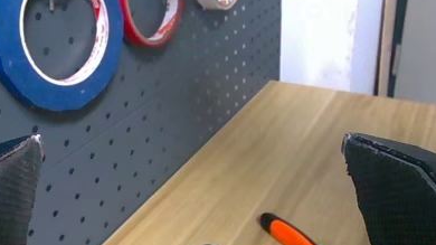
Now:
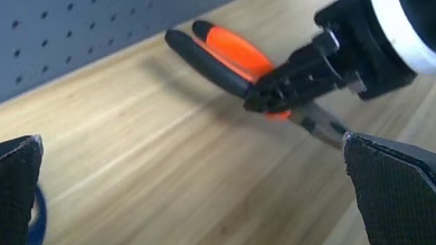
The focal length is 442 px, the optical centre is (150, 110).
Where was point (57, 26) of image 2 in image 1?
[70, 215]
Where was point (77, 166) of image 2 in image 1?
out of view
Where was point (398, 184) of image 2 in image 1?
on the gripper
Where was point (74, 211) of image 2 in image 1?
out of view
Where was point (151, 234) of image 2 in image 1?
out of view
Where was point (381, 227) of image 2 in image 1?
on the gripper
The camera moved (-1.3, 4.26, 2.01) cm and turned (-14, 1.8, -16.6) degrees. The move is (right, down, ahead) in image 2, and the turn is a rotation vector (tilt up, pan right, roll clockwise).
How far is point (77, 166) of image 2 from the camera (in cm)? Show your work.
Match in image 1: out of view, so can't triangulate
Depth by eye: about 30.8 cm
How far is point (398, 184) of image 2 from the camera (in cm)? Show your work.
Match in image 1: it moves with the camera, so can't triangulate
Depth by eye: about 8.2 cm
